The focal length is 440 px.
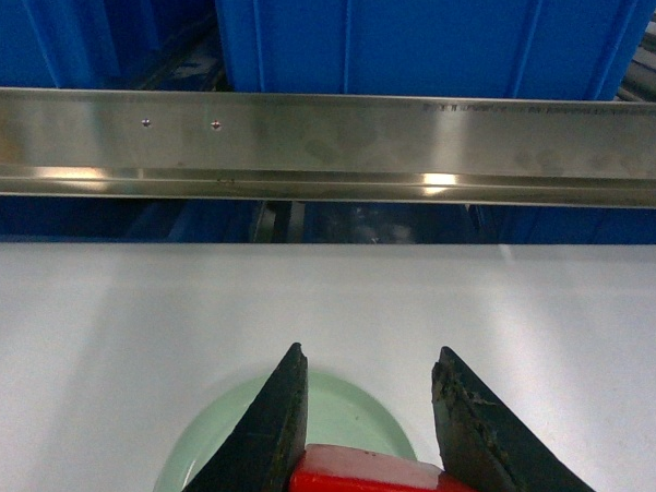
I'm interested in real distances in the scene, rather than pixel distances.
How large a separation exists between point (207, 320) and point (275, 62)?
23.4 centimetres

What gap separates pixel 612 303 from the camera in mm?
436

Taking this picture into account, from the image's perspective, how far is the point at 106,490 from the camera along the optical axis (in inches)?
11.93

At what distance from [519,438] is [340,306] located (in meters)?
0.357

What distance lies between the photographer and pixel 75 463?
0.317 metres

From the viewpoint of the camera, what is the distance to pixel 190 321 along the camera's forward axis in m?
0.408

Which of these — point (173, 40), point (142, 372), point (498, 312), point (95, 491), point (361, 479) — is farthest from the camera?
point (173, 40)

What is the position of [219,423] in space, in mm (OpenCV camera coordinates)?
(-83, 137, 332)

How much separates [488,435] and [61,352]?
41.2 cm

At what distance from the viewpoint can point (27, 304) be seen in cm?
41.8

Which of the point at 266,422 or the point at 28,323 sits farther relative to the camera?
the point at 28,323

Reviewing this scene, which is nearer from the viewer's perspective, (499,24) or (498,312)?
(499,24)

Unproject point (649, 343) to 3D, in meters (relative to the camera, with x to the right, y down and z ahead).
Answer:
(0.302, 0.092, 0.405)

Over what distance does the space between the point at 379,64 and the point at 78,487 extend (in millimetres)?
382

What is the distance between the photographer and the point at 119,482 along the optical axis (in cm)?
30.7

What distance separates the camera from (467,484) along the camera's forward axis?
7.8 cm

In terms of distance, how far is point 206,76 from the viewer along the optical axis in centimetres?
38.0
